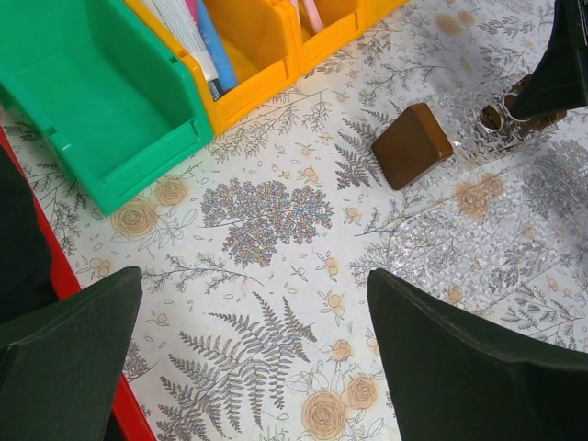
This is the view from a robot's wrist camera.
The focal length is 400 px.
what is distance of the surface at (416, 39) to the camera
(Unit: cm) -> 54.0
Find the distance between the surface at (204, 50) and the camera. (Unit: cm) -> 35.6
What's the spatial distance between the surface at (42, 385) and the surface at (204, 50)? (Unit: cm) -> 33.8
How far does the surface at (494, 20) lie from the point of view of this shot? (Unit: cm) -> 60.7
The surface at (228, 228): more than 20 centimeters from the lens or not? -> yes
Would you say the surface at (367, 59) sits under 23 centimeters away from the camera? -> no
